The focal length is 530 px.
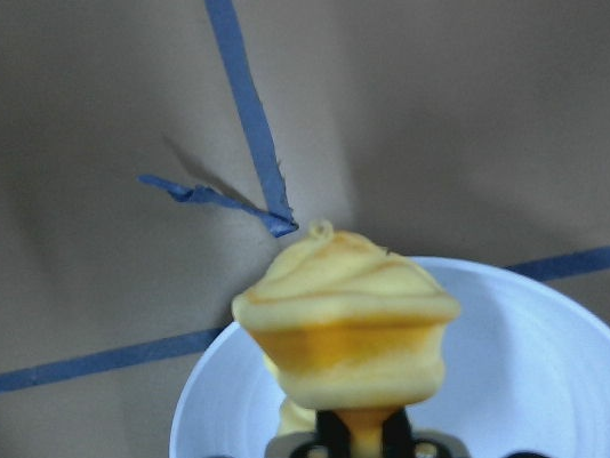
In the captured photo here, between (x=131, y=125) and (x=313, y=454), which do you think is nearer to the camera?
(x=313, y=454)

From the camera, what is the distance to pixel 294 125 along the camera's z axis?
0.664 ft

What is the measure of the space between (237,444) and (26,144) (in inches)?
6.21

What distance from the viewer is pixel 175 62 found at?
20.1 cm

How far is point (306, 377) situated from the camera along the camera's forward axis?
0.132m

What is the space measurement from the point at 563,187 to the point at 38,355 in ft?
0.786

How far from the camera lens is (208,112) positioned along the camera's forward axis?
0.205 meters

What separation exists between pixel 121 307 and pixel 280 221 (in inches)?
3.30

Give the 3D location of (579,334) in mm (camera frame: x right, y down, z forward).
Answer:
(102, 39, 196)

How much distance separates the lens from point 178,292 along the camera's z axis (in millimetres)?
231

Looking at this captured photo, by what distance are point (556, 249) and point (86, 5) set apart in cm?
20.2

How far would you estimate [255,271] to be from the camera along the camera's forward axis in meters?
0.224

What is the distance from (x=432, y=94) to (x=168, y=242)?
0.122m

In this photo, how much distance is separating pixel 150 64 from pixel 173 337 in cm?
11.7

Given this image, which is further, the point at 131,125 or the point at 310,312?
the point at 131,125

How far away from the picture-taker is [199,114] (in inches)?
8.10

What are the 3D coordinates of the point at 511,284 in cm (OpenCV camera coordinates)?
(7.4, 2.0, 19.0)

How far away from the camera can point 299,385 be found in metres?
0.133

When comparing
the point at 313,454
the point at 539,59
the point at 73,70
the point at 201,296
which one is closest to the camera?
the point at 313,454

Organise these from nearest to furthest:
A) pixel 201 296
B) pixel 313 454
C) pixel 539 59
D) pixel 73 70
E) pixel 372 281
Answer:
pixel 313 454
pixel 372 281
pixel 539 59
pixel 73 70
pixel 201 296

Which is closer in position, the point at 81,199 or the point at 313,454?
the point at 313,454

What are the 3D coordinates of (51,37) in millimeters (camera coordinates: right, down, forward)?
(-97, -73, 204)

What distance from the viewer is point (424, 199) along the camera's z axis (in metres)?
0.205
